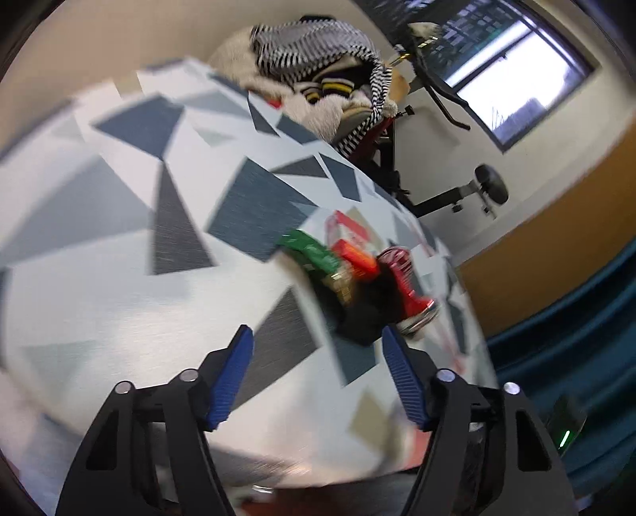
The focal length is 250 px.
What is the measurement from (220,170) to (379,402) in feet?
0.984

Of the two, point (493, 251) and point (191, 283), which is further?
point (493, 251)

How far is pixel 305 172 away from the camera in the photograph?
36.6 cm

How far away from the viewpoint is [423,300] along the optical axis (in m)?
0.247

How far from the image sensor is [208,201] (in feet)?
0.695

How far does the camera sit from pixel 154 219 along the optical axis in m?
0.164

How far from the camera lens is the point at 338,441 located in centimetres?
16.5

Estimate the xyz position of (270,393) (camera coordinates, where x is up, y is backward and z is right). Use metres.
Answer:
(-0.094, -0.157, -0.033)

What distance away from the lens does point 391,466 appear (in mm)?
177

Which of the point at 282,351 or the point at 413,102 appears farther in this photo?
the point at 413,102

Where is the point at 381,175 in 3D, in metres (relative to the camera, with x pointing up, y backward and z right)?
(0.406, -1.047, 0.299)

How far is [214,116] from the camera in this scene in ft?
0.956

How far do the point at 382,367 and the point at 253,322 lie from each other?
0.503ft

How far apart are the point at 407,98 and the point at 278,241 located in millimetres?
1446

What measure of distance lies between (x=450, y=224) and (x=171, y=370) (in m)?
1.394

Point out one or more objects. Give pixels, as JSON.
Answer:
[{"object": "blue curtain", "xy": [576, 337]}]

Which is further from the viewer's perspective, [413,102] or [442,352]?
[413,102]

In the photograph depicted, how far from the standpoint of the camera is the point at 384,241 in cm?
41.5
